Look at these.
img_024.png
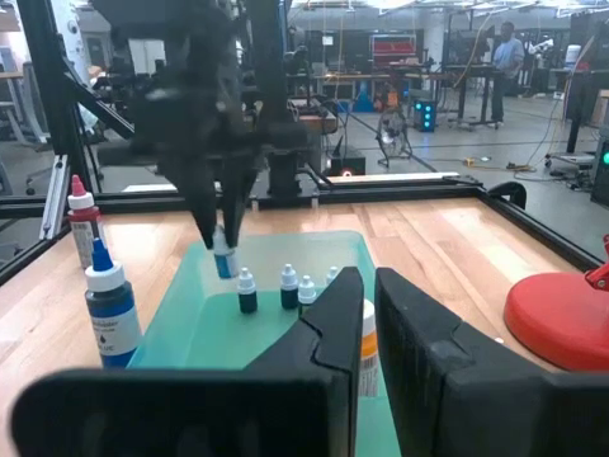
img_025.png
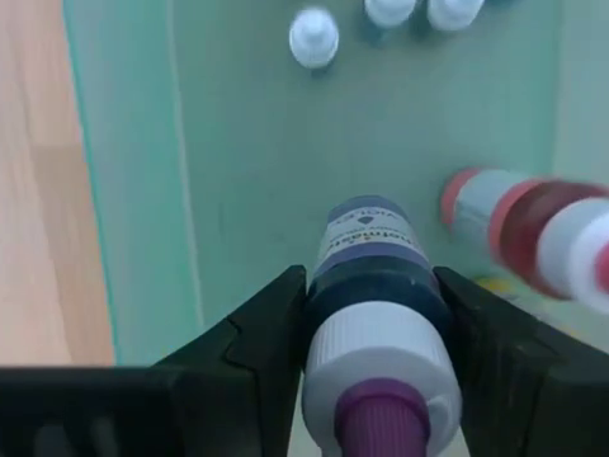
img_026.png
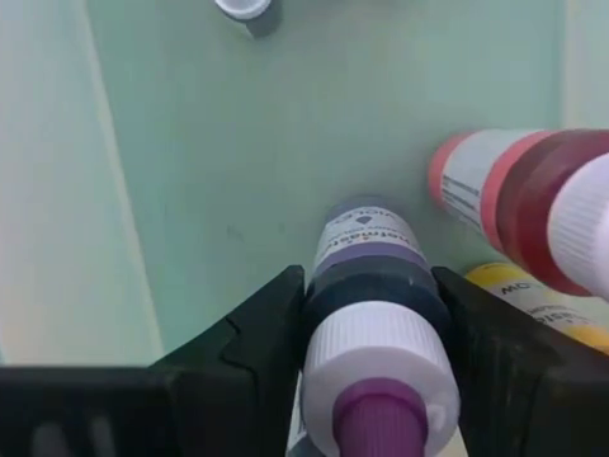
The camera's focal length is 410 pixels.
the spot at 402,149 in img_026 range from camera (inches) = 6.1
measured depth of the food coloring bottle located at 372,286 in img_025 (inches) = 3.3
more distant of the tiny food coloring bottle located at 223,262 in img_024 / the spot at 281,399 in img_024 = tiny food coloring bottle located at 223,262 in img_024
